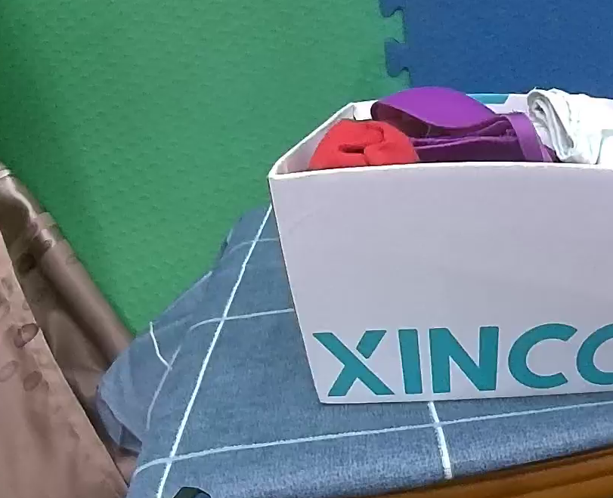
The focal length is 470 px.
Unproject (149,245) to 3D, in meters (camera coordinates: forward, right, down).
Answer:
(0.638, -0.224, -0.013)

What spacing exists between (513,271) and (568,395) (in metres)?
0.073

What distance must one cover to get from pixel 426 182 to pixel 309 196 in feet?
0.139

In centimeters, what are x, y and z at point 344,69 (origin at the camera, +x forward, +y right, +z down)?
(51.7, 3.4, -21.1)

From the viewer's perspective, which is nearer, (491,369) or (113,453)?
(491,369)

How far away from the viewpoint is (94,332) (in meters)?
0.636

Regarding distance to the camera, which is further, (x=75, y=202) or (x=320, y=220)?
(x=75, y=202)

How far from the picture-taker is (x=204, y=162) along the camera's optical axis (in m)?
0.587

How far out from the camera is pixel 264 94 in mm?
544

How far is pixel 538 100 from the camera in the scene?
26.3 centimetres

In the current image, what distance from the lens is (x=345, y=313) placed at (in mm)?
192

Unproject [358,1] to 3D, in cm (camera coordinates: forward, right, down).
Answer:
(47.8, 4.2, -28.6)

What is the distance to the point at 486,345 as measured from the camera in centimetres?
18.3

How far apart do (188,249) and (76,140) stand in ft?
0.782

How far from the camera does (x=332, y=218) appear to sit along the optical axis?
0.173 meters

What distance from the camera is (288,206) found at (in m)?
0.176

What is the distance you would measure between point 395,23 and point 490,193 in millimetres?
409

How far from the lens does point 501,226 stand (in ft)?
0.517

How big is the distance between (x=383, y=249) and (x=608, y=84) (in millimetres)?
468

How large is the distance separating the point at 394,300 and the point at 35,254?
63.2 cm

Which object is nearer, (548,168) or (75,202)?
(548,168)

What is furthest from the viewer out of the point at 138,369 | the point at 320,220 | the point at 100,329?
the point at 100,329

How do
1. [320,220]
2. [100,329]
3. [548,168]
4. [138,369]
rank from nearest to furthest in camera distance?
[548,168]
[320,220]
[138,369]
[100,329]
